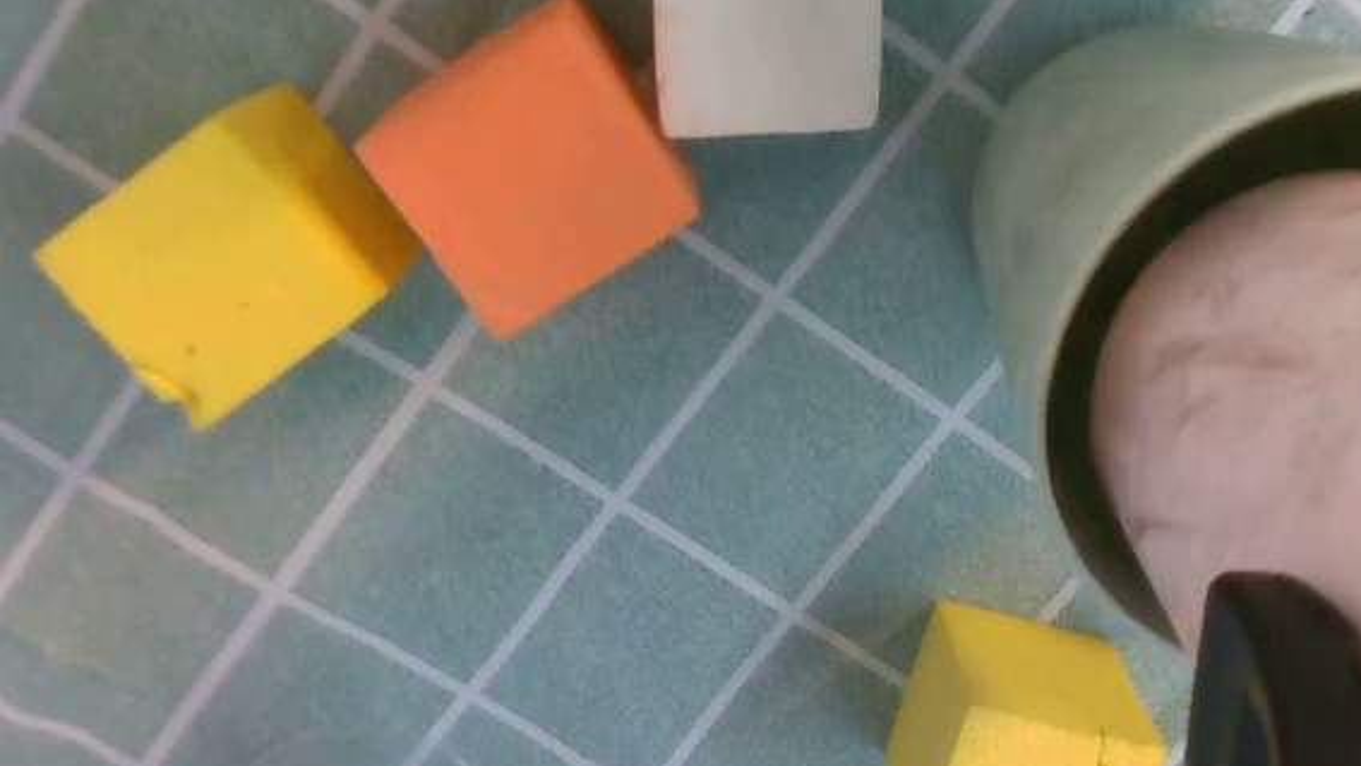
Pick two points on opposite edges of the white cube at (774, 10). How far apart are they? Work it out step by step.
Physical size ≈ 3.3 cm
Edges: (655, 14), (883, 8)
Apparent size = √((883 − 655)² + (14 − 8)²) = 228 px
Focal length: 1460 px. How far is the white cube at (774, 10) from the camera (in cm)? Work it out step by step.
Depth = focal length × physical size / apparent size = 1460 × 3.3 / 228 = 21.1 cm
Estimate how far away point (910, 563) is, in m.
0.269
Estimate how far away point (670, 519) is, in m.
0.264
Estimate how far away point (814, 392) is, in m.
0.258
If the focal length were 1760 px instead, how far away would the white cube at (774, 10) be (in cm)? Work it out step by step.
Depth = focal length × physical size / apparent size = 1760 × 3.3 / 228 = 25.5 cm
